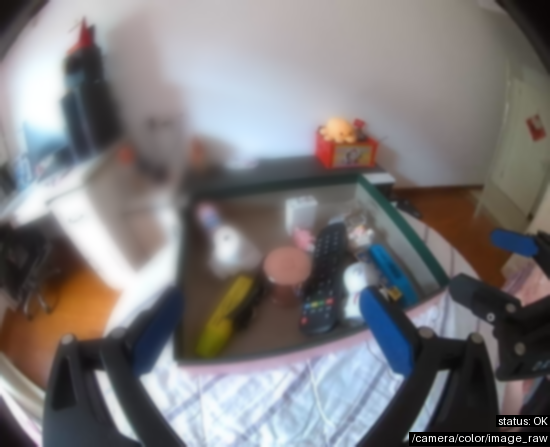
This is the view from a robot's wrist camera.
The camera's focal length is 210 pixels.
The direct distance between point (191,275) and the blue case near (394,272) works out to 9.6 inches.
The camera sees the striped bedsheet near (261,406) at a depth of 5.6 inches.
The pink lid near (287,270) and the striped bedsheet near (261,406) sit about 5.4 inches from each other.
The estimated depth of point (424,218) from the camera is 55.3 inches.
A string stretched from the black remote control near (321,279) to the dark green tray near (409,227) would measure 5.3 inches.
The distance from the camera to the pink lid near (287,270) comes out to 7.8 inches.
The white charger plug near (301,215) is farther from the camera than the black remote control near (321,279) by 2.2 inches.
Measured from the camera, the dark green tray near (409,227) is 9.0 inches away.
